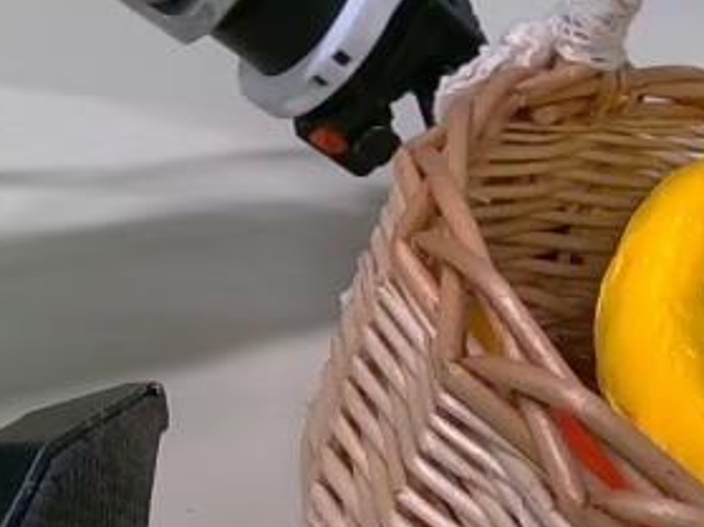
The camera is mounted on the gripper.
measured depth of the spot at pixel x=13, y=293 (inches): 11.2
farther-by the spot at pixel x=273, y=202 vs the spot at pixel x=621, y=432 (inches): 8.7
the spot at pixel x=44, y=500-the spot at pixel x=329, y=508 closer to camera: spot at pixel x=44, y=500
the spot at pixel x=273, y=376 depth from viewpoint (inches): 11.2
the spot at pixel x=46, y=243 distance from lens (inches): 12.1
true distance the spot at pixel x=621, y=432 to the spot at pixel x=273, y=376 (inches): 6.2
